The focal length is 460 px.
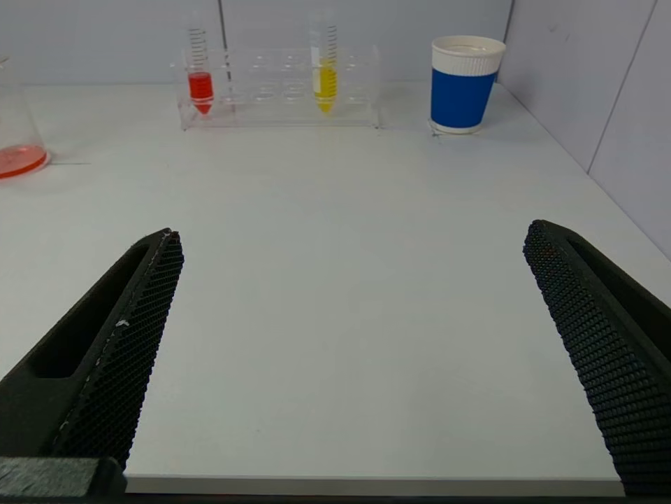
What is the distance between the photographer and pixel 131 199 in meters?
0.413

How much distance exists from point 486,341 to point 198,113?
0.432 meters

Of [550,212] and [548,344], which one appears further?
[550,212]

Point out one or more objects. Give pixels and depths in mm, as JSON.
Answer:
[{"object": "red tube", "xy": [201, 89], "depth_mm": 529}]

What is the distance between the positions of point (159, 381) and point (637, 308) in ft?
0.779

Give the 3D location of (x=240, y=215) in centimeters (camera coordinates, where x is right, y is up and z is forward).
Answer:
(-8.3, 3.2, 39.4)

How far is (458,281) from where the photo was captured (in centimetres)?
32.8

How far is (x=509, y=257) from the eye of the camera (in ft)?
1.146

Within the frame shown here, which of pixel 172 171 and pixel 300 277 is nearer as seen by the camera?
pixel 300 277

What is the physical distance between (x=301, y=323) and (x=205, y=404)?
0.078m

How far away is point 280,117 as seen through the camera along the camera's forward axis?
1.828ft

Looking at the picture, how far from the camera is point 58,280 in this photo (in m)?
0.325

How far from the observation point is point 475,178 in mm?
450

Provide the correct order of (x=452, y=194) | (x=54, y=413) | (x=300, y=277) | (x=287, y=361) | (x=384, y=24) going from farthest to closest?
1. (x=384, y=24)
2. (x=452, y=194)
3. (x=300, y=277)
4. (x=287, y=361)
5. (x=54, y=413)

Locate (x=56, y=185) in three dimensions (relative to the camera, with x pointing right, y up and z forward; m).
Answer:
(-0.273, 0.065, 0.433)

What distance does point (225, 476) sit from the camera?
212 mm

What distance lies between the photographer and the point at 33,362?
77 millimetres

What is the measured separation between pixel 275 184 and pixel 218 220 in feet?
0.252
